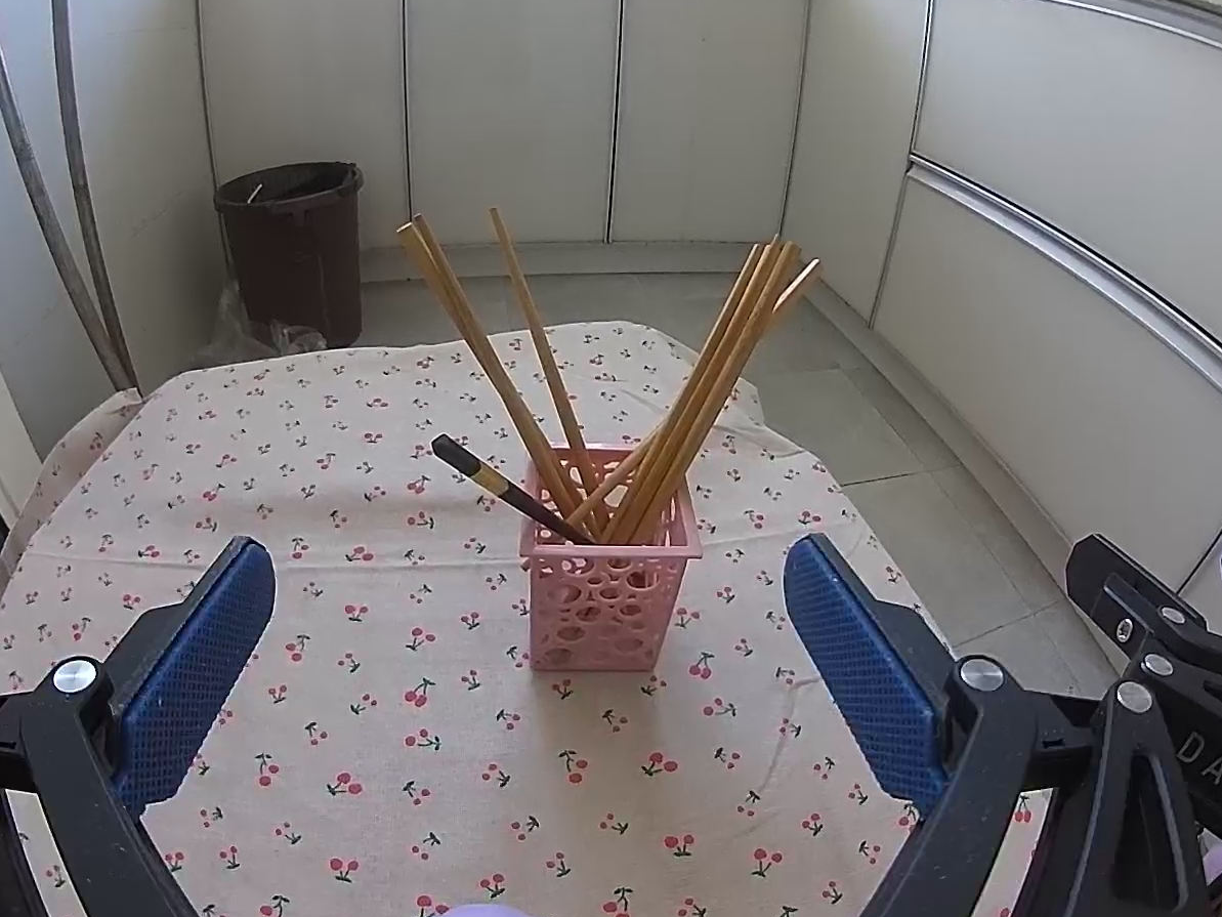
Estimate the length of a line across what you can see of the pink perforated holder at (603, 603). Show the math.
Physical span ≈ 7.0 cm
Edge pixels: (530, 590), (684, 575)
Apparent span = √((684 - 530)² + (590 - 575)²) = 155 px
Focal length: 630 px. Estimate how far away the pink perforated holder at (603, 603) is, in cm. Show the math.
Depth = focal length · physical span / apparent span = 630 · 7.0 / 155 = 28.5 cm
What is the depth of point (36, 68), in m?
0.499
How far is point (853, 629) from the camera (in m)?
0.082
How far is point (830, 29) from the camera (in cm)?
101.3
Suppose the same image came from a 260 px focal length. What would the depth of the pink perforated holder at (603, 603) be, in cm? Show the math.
Depth = focal length · physical span / apparent span = 260 · 7.0 / 155 = 11.7 cm
